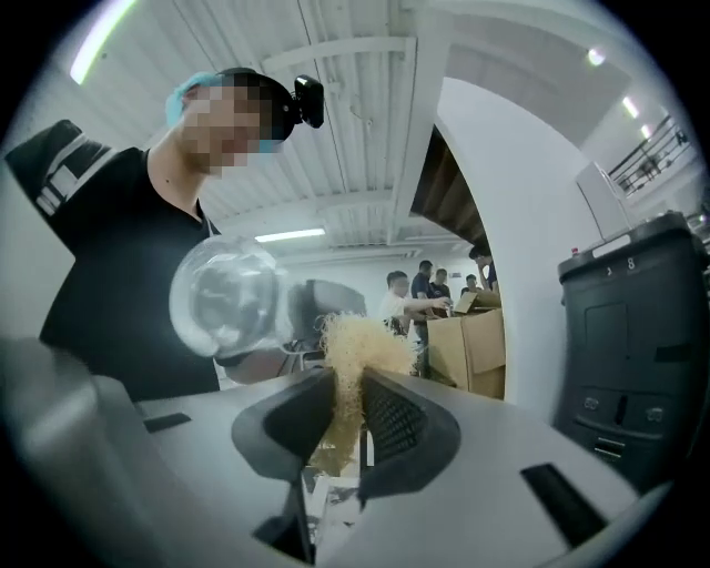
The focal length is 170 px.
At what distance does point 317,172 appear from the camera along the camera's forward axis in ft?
5.664

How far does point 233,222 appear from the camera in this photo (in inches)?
92.50

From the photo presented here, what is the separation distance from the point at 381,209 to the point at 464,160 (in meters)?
1.766

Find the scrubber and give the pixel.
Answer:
(356, 338)

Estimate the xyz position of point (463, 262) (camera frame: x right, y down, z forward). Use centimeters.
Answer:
(239.5, -54.5, 319.4)

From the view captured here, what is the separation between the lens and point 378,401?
8.4 cm

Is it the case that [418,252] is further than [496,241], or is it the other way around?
[418,252]

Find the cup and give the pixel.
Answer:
[227,297]

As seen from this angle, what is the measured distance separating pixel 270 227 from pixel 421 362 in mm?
2823

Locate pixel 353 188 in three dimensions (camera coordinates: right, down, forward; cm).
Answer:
(2.6, -130.4, 200.5)

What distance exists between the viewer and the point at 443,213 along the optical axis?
201.3cm

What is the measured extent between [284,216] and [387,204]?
4.935 feet

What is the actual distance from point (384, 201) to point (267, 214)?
1.700m

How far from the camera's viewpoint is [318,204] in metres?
2.143

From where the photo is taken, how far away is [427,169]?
148.4cm

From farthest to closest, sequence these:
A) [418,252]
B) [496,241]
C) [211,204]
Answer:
[418,252] > [211,204] > [496,241]

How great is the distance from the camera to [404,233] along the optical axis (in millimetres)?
2785

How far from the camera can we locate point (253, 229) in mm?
2519

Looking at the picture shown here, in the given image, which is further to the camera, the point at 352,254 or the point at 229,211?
the point at 352,254
